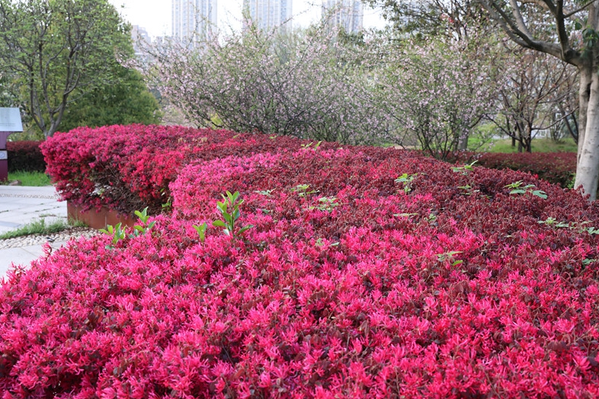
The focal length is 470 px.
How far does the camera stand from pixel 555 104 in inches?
514

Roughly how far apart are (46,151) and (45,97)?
10096 mm

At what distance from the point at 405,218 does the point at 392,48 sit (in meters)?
7.53

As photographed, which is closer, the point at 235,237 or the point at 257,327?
the point at 257,327

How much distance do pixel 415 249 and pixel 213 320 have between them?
95cm

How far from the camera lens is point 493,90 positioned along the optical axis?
823cm

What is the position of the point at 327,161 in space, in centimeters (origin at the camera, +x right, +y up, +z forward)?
(25, 34, 414)

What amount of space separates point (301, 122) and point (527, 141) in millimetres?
7926

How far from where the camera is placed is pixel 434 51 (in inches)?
316

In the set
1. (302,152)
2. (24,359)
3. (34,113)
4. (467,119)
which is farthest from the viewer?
(34,113)

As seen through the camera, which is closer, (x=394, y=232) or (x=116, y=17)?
(x=394, y=232)

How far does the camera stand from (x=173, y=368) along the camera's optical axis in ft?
3.73

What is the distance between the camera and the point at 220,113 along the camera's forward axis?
8.57 m

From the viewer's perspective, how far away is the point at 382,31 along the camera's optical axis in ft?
41.7

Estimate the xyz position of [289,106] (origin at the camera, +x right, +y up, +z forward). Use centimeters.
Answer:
(-19, 170, 853)

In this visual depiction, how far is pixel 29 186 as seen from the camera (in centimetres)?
1281

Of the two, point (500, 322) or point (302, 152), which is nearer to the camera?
point (500, 322)

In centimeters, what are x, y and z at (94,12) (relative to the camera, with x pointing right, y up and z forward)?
(-645, 589, 1478)

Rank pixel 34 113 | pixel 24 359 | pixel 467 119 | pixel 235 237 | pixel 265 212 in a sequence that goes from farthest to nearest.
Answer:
pixel 34 113, pixel 467 119, pixel 265 212, pixel 235 237, pixel 24 359

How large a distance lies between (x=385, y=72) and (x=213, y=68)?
3070 mm

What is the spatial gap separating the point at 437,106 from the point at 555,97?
713cm

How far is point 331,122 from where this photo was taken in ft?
30.1

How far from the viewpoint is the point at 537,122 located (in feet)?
60.1
